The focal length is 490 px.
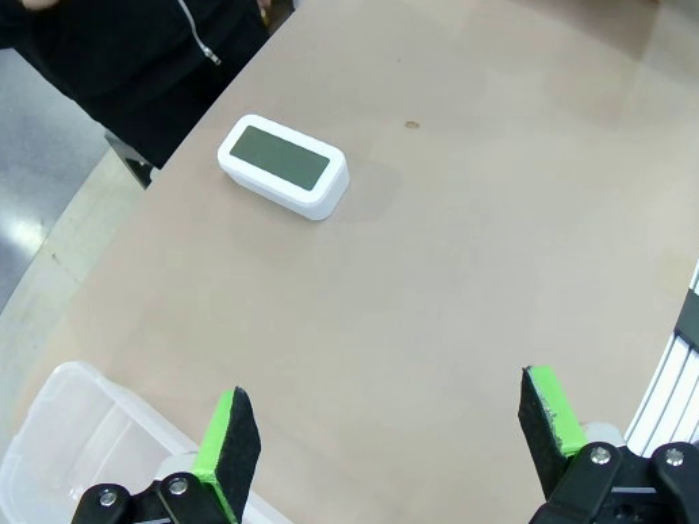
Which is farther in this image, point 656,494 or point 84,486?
point 84,486

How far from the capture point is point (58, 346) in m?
0.521

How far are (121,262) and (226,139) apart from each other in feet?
0.639

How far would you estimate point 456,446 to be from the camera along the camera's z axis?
430mm

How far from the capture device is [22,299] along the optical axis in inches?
61.69

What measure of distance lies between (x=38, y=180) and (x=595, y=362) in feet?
6.694

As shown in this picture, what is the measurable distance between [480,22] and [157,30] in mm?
423

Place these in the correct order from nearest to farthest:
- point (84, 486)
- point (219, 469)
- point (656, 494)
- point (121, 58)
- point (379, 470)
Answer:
point (656, 494)
point (219, 469)
point (379, 470)
point (84, 486)
point (121, 58)

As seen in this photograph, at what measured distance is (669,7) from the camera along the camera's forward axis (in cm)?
53.8

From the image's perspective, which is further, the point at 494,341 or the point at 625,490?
the point at 494,341

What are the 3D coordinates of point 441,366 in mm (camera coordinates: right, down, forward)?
(87, 100, 455)

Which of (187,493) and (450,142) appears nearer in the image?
(187,493)

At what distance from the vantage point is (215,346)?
19.43 inches

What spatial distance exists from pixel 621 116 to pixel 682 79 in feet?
0.427

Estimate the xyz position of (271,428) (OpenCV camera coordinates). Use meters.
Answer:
(-0.078, 0.165, 0.461)

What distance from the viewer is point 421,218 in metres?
0.501

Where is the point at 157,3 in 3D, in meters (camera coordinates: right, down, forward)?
(-0.249, -0.331, 0.534)

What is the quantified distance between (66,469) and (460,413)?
1.423 ft

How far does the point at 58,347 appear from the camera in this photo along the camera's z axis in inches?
20.52

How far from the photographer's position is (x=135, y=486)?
0.459 metres

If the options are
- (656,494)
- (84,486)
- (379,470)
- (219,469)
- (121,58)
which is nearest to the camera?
(656,494)

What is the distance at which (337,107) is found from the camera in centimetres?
55.7

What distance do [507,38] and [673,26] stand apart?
0.871 feet
